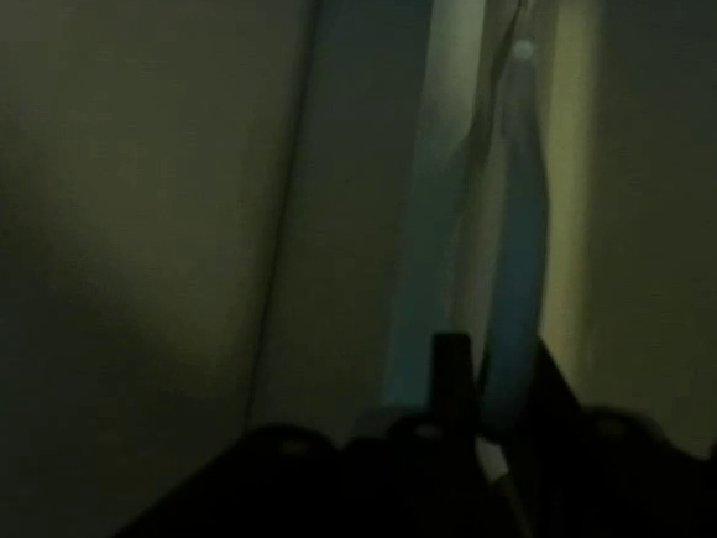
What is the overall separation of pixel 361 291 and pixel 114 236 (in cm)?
24.4

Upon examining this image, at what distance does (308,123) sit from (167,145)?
0.763 feet

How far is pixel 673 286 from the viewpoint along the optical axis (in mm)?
586

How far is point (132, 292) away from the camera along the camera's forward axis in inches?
17.79

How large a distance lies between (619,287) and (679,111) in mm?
133

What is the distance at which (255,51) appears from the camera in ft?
1.961

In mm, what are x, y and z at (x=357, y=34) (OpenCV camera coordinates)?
(-1, -186, 718)

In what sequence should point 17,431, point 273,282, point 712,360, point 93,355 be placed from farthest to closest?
point 273,282 → point 712,360 → point 93,355 → point 17,431

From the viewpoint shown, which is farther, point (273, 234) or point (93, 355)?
point (273, 234)

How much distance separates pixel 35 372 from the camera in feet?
1.220

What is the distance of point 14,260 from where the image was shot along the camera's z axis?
352 millimetres

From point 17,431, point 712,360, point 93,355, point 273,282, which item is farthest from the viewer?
point 273,282

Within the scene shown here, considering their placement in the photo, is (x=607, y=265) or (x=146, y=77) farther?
(x=607, y=265)

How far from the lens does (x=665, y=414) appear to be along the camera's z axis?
556mm

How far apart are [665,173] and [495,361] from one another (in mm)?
506

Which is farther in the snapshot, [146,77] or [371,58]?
[371,58]

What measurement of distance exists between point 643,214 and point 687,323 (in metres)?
0.080

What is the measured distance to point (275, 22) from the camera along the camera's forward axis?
0.631m

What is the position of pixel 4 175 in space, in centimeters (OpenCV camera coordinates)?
(-13.6, -3.6, 34.3)

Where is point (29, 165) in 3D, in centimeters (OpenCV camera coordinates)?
(-13.2, -4.2, 35.9)

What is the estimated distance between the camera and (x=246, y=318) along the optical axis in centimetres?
61.4

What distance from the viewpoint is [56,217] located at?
37.9 centimetres

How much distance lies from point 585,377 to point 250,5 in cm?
32.0
